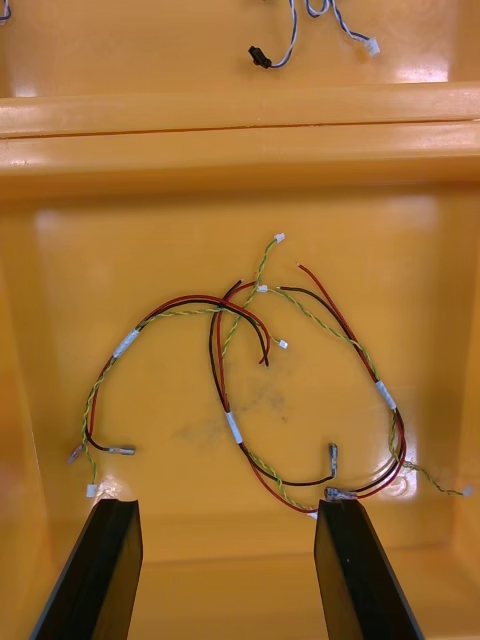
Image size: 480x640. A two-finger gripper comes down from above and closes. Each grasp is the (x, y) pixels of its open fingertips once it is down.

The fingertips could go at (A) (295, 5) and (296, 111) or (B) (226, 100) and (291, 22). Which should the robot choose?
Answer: B

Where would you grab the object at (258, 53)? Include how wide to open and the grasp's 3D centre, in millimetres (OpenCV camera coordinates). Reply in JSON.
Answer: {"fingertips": [[243, 84], [275, 41]], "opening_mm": 28, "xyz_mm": [15, -143, 218]}

